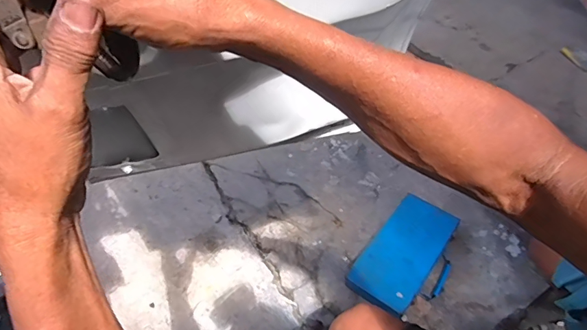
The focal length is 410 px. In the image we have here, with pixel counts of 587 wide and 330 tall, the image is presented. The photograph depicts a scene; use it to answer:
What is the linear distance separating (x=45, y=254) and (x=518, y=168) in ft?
0.97

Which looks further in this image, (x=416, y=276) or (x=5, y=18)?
(x=416, y=276)

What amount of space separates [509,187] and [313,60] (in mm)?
169

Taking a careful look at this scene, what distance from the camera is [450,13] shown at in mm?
1793

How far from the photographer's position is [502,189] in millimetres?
286

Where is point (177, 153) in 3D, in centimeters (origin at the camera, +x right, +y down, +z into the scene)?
(-13.4, -1.4, 49.0)

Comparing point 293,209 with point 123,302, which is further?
point 293,209

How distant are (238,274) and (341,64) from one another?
0.84 meters

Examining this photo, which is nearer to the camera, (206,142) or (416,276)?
(206,142)

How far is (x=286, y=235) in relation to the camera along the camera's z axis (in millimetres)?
1064

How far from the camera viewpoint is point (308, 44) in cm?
24.9

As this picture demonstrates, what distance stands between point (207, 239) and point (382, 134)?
871 mm

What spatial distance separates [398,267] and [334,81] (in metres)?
0.76

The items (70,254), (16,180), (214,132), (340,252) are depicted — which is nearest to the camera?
(16,180)

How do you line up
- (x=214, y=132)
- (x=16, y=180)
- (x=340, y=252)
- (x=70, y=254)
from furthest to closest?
(x=340, y=252)
(x=214, y=132)
(x=70, y=254)
(x=16, y=180)

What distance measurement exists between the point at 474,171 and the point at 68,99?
25.5cm

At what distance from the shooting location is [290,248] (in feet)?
3.41

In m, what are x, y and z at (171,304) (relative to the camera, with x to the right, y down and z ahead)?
(-0.280, 0.323, 0.988)

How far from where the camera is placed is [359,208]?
43.09 inches

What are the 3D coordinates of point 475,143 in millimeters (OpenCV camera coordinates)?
(125, -15, 269)

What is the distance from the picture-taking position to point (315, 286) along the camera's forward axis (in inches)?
37.86

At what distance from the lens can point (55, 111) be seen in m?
0.21

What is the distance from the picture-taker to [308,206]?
3.674ft
